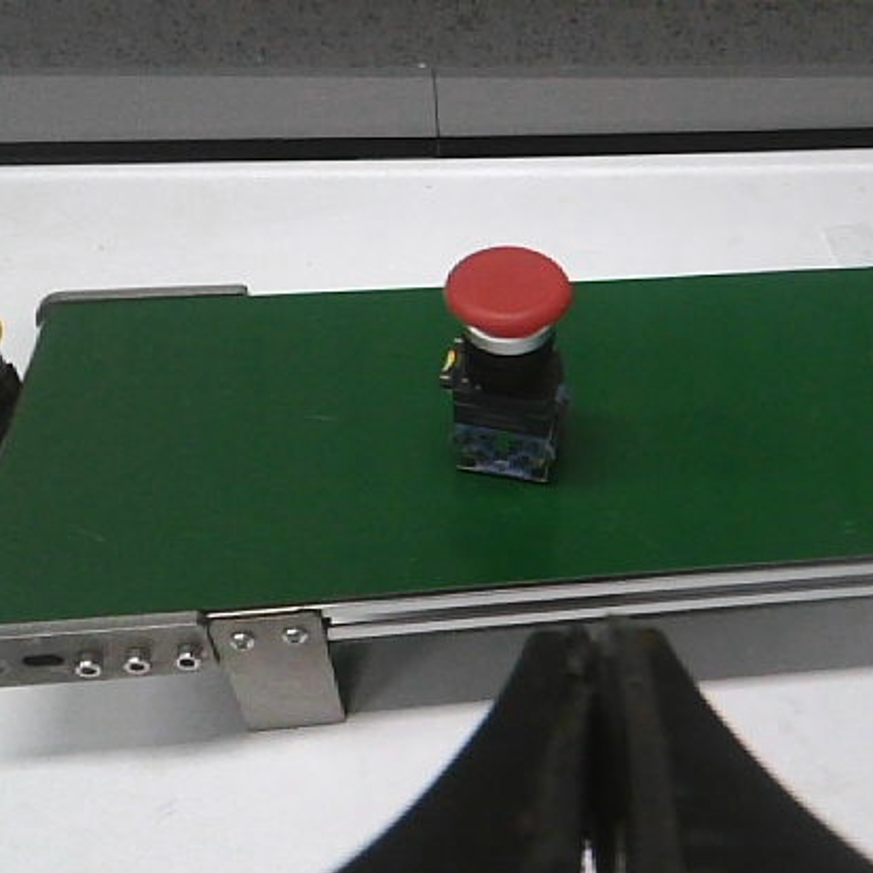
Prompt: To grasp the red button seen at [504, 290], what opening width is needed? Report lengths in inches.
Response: About 1.4in

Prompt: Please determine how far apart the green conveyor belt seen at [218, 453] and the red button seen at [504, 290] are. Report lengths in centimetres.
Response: About 12.2cm

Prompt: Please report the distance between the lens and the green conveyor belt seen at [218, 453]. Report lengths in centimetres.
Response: About 36.0cm

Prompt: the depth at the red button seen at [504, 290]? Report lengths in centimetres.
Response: About 31.2cm

